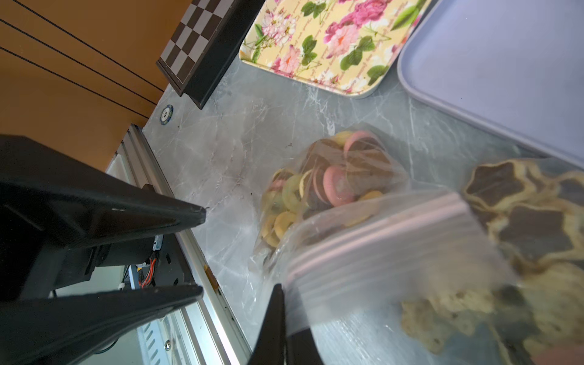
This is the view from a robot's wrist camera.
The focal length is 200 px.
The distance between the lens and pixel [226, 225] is 10 in.
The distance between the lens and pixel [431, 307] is 5 in.
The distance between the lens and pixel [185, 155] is 13 in.
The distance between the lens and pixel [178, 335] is 10 in.
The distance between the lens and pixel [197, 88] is 13 in.
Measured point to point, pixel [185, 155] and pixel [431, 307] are 14 in apart.
